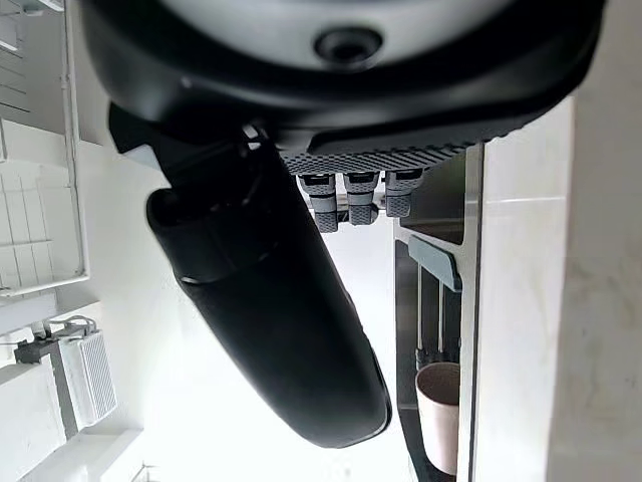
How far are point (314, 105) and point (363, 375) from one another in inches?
2.24

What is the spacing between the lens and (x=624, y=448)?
0.479 feet

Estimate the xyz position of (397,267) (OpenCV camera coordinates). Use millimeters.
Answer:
(174, 37, 674)

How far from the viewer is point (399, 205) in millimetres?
174

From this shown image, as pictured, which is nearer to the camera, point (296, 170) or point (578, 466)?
point (296, 170)

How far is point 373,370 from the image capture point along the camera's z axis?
0.238 ft

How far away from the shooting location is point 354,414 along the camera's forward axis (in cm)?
7.0

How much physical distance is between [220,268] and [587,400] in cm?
18.8

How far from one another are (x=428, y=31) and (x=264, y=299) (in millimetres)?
50

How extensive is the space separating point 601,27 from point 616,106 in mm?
116

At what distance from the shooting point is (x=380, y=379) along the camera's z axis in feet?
0.28

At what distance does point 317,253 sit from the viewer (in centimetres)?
6.2

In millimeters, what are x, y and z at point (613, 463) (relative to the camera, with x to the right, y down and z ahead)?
(149, 108, 147)

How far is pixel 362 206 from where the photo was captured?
175mm

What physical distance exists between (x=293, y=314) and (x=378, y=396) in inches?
1.27

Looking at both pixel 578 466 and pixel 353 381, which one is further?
pixel 578 466

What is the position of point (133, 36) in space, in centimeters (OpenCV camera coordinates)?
(-2.5, -2.9, 4.0)

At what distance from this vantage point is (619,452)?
146 millimetres

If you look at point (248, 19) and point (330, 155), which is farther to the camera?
point (330, 155)

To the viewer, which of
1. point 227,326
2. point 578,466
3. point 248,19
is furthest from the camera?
point 578,466

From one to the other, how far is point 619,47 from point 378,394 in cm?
16.9

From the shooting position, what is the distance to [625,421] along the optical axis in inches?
5.66

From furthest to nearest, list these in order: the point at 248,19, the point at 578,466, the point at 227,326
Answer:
the point at 578,466 → the point at 227,326 → the point at 248,19
